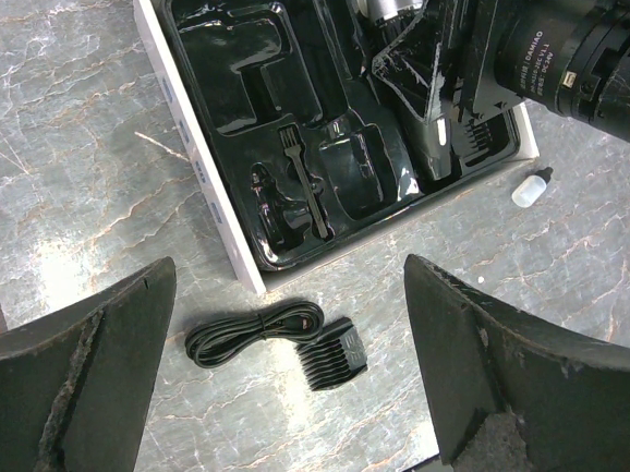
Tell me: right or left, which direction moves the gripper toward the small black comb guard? Right.
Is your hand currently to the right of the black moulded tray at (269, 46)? Yes.
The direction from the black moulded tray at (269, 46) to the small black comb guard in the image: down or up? Down.
